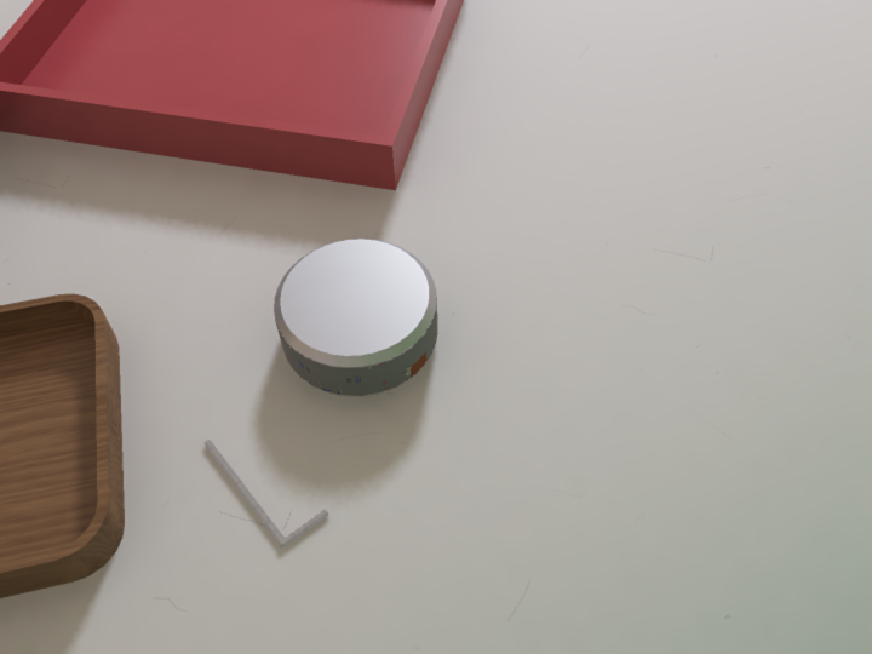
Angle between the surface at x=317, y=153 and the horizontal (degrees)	90
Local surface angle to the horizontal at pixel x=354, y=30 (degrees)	0
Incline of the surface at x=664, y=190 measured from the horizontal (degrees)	0
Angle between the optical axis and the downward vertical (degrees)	37
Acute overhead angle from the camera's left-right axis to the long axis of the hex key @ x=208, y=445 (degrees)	51
